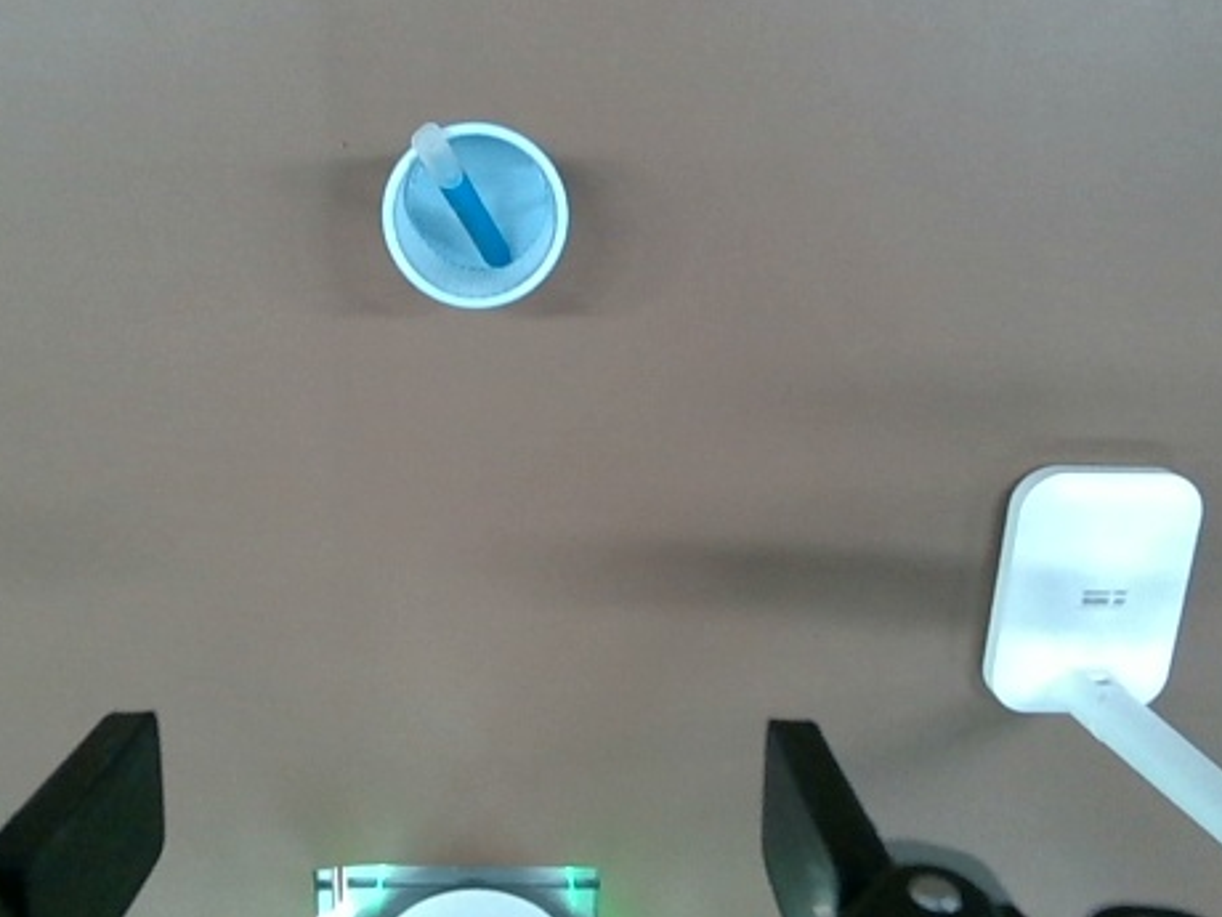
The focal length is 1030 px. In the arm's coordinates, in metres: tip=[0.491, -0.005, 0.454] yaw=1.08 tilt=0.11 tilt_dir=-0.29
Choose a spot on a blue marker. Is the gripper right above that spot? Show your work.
Blue marker: at (466, 192)
Going straight down, the gripper lands at: (496, 301)
Gap right in the picture ≈ -0.013 m
Gap up in the picture ≈ 0.068 m
Picture right, in the arm's axes = (cos(yaw), sin(yaw)) = (cos(1.08), sin(1.08)) = (0.471, 0.882)
Picture up, in the arm's axes = (-sin(yaw), cos(yaw)) = (-0.882, 0.471)
Move = gap right * picture right + gap up * picture up = -0.013 * (0.471, 0.882) + 0.068 * (-0.882, 0.471) = (-0.066, 0.021) m
Goal = tip + move = (0.491, -0.005) + (-0.066, 0.021) = (0.425, 0.016) m
Length of the move = sqrt((-0.066)^2 + 0.021^2) = 0.069 m
Lined up (within 0.02 m)? 0.069 >= 0.02, so no
